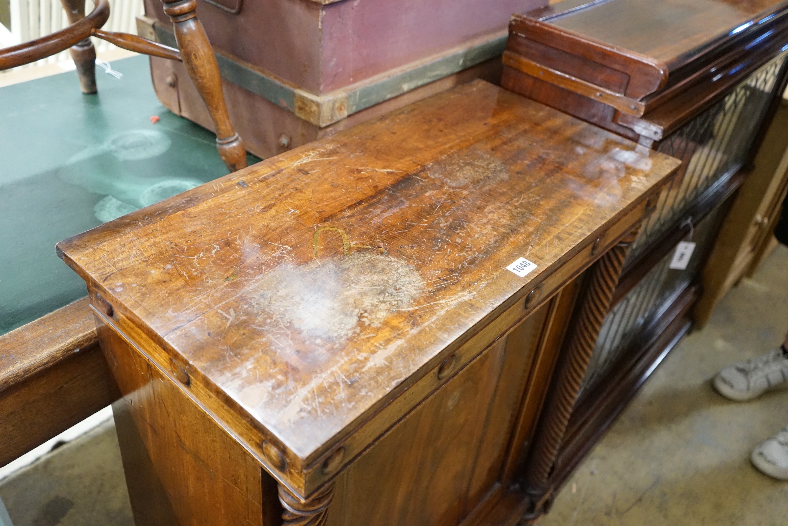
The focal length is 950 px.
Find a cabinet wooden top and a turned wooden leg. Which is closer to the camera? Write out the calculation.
Cabinet wooden top: at (360, 251), depth ≈ 123.7 cm
Turned wooden leg: at (572, 372), depth ≈ 174.5 cm
Compare the depths: 123.7 < 174.5
Closer: cabinet wooden top
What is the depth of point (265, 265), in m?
1.195
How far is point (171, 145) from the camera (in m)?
1.763
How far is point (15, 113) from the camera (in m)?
1.813
